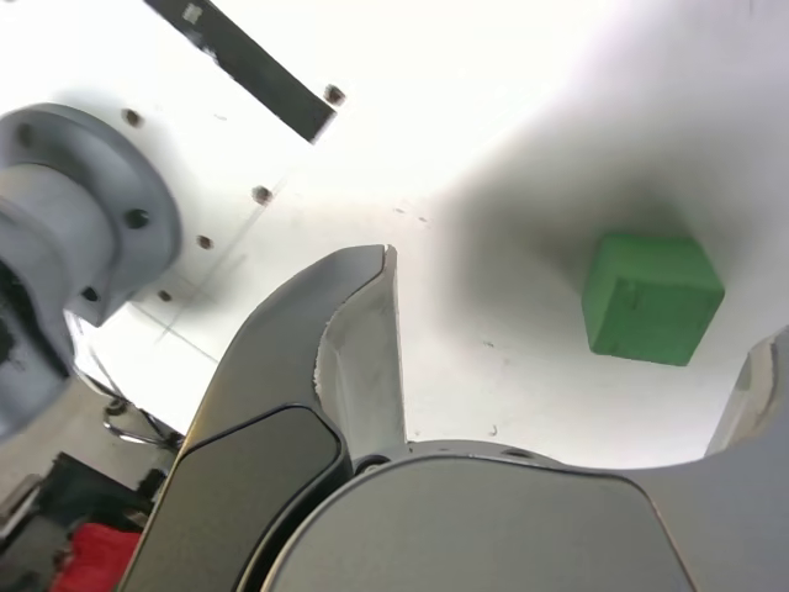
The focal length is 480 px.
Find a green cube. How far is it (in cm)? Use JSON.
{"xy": [654, 292], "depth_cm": 18.3}
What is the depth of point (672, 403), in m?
0.264
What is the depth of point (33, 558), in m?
1.349
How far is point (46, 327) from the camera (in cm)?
20.5
